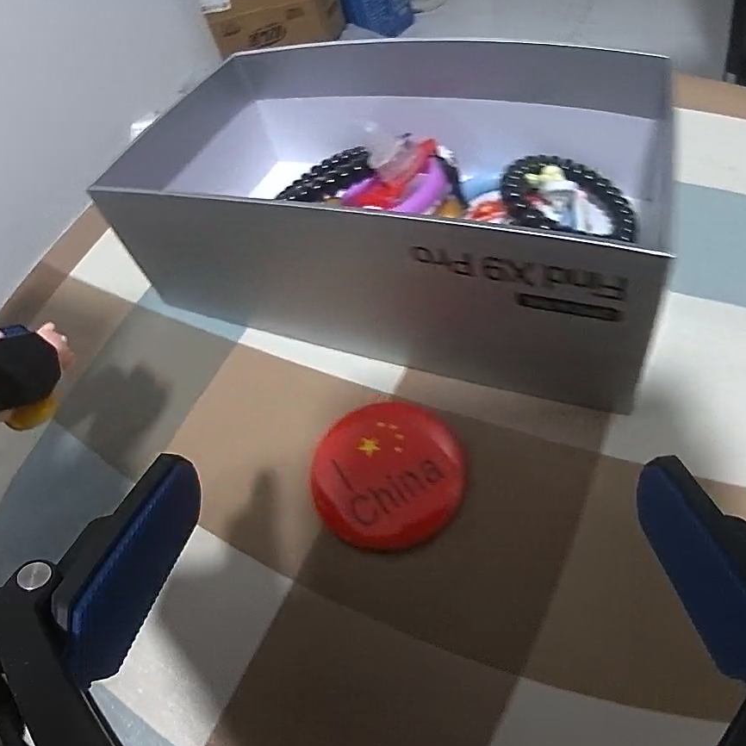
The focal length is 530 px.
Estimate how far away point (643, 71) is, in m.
0.151
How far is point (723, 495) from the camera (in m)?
0.117
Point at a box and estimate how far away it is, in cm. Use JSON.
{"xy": [409, 286], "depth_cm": 12.9}
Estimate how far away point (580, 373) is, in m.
0.130
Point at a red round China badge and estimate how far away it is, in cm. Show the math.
Location: (389, 488)
Opposite edges: (314, 505), (462, 448)
Span in the image = √((462 − 314)² + (505 − 448)²) = 159 px
Physical span ≈ 4.2 cm
Depth = focal length × physical span / span in the image = 530 × 4.2 / 159 = 14.0 cm
